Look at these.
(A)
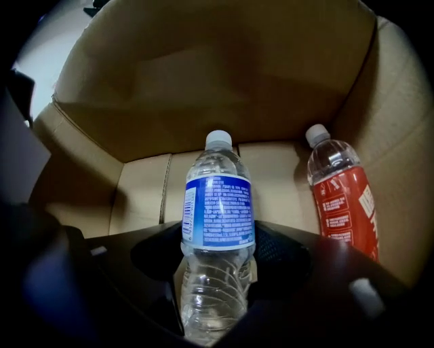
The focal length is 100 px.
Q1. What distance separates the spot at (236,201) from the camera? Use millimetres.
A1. 66 millimeters.

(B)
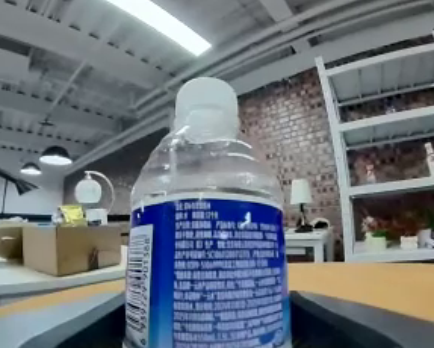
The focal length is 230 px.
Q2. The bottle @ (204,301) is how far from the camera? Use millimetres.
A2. 53 millimeters.

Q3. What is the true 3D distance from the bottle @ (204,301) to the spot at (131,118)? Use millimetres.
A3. 4652 millimeters.

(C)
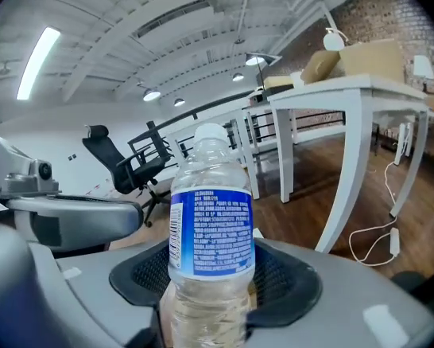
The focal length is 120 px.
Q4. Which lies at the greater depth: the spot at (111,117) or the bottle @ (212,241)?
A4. The spot at (111,117).

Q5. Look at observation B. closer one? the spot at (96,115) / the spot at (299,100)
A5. The spot at (299,100).

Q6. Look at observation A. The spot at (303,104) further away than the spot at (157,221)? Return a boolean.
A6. False

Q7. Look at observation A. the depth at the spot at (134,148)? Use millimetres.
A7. 152 millimeters.

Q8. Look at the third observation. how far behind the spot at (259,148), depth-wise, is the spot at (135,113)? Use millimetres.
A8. 1711 millimeters.

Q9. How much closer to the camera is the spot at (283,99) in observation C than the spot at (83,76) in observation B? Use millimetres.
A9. 2314 millimeters.

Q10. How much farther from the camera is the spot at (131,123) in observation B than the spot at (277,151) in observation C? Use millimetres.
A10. 2497 millimeters.

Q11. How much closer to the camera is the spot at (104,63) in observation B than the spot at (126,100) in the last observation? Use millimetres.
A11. 870 millimeters.

